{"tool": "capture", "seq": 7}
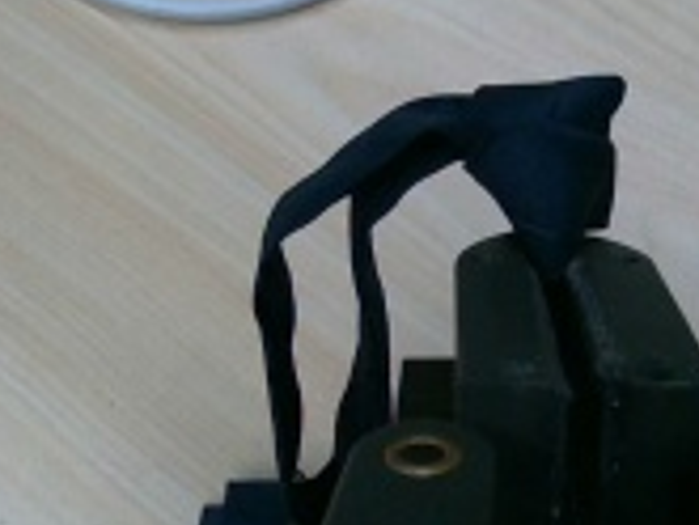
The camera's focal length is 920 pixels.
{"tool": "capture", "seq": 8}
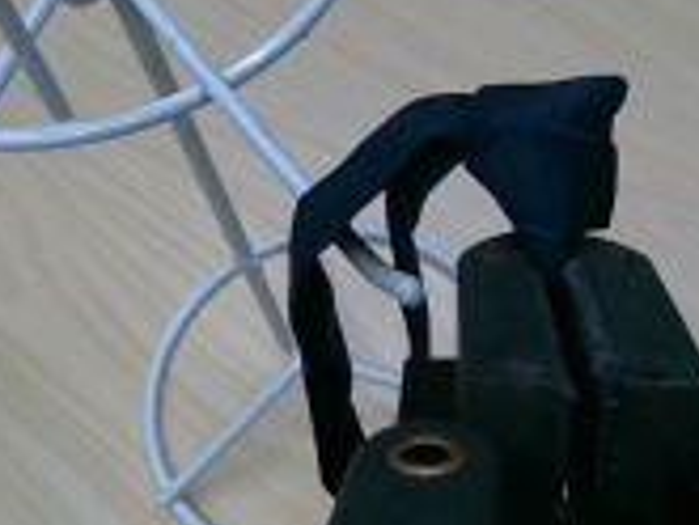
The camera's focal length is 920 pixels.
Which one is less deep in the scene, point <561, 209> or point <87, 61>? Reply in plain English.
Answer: The closer one is point <561, 209>.
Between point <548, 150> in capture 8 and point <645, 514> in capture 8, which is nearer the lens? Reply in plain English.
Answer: Point <645, 514> in capture 8 is nearer the lens.
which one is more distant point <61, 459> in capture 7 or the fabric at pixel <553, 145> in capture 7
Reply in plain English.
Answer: That's point <61, 459> in capture 7.
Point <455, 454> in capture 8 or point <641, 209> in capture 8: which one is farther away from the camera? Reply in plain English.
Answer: It's point <641, 209> in capture 8.
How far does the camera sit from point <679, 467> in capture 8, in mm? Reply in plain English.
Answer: About 75 mm.
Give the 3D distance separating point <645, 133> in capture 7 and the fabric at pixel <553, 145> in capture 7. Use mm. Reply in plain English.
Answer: approx 128 mm
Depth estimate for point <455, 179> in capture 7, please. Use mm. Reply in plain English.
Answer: The depth is 221 mm.
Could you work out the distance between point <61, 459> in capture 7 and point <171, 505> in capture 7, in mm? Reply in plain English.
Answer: The distance is about 27 mm.
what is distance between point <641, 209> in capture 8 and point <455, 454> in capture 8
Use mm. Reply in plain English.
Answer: Close to 307 mm.
